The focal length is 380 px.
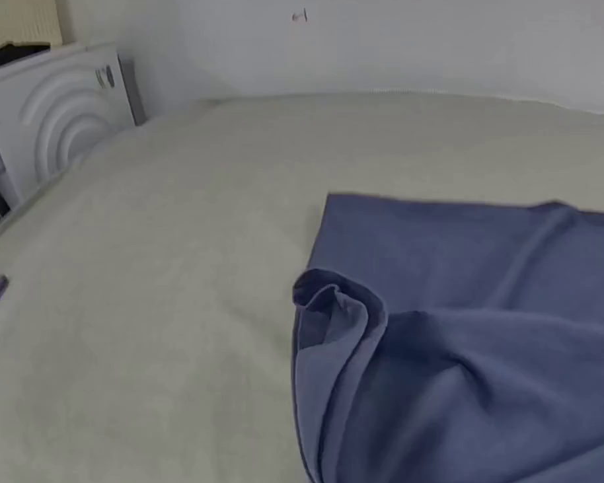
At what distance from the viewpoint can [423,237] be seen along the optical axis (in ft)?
0.972

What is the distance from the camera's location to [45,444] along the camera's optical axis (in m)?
0.204

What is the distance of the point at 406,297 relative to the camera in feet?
0.782

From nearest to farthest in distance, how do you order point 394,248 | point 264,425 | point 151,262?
point 264,425
point 394,248
point 151,262

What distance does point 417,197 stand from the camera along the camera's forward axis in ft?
1.246

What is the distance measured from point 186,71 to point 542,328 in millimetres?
1371

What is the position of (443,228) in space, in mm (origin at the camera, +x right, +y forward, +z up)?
(118, 304, 14)

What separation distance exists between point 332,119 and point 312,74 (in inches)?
21.50

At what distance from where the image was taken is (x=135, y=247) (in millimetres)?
393

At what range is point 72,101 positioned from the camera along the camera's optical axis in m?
0.952

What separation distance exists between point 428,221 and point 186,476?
10.66 inches

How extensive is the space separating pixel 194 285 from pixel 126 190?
0.329 metres

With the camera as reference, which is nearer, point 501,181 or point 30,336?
point 30,336

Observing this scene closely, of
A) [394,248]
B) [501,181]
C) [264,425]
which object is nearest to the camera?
[264,425]

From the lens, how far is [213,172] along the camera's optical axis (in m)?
0.537

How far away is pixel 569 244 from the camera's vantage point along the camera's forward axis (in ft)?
0.862

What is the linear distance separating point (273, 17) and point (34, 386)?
1.185m

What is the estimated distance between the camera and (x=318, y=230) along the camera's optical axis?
334 mm

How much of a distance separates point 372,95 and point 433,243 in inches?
30.45

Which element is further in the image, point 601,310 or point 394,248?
point 394,248

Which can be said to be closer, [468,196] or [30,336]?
[30,336]

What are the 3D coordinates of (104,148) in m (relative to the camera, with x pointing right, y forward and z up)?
(-0.501, 0.883, 0.259)

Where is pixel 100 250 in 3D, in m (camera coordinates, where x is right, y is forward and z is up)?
(-0.237, 0.409, 0.002)
